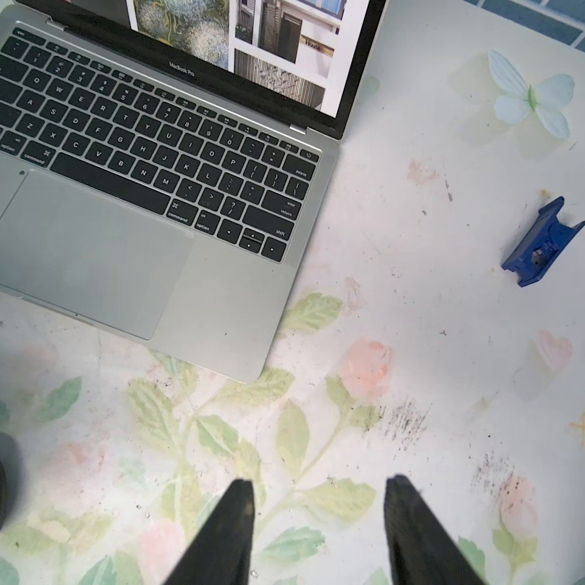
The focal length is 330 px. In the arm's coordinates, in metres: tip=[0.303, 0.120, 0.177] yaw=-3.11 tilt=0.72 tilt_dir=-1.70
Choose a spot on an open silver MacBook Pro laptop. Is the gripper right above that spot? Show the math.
Open silver MacBook Pro laptop: pixel (81, 254)
Going straight down, the gripper lands at: (283, 427)
Offset right in the image ≈ -0.162 m
Offset up in the image ≈ 0.122 m
Image right, in the arm's axes = (cos(yaw), sin(yaw)) = (cos(-3.11), sin(-3.11)) = (-1.000, -0.032)
Image up, in the arm's axes = (-sin(yaw), cos(yaw)) = (0.032, -1.000)
Move = offset right × image right + offset up × image up = -0.162 × (-1.000, -0.032) + 0.122 × (0.032, -1.000) = (0.166, -0.117) m
Target = tip + move = (0.303, 0.120) + (0.166, -0.117) = (0.469, 0.003) m
Length of the move = √(0.166² + (-0.117)²) = 0.203 m
Lined up (within 0.02 m)? 0.203 ≥ 0.02, so no
